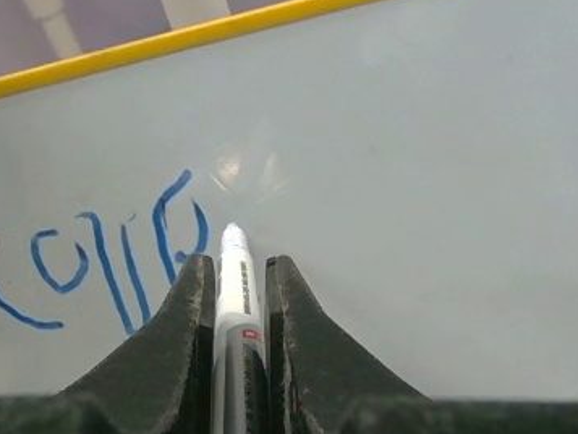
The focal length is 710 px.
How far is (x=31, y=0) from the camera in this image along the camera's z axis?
0.627 metres

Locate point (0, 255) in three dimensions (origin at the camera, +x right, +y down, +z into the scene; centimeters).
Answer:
(-9.9, 1.3, 23.6)

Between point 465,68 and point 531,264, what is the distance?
69mm

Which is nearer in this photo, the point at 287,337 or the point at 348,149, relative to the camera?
the point at 287,337

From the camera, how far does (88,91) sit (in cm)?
21.8

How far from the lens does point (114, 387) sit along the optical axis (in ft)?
0.277

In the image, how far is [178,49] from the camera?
0.214 m

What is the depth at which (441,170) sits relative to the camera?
22.6 cm

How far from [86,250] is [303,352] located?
6.21 inches

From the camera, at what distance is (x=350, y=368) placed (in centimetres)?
9.0

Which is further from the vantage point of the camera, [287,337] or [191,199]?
[191,199]

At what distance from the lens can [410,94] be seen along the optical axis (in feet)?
0.718

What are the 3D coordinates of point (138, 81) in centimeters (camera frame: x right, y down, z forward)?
(-4.7, -4.2, 21.7)

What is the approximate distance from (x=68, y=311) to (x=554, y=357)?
0.170 meters

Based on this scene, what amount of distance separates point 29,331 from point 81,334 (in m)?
0.019

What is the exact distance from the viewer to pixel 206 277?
0.136 metres

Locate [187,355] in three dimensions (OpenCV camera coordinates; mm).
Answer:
(-14, 19, 94)

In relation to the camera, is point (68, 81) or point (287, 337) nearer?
point (287, 337)

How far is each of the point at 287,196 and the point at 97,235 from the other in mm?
65

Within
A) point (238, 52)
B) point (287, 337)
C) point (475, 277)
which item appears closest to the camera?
point (287, 337)

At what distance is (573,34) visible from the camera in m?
0.213

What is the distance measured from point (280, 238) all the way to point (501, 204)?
72 mm

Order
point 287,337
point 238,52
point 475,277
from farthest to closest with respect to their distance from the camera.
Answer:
point 475,277 > point 238,52 > point 287,337
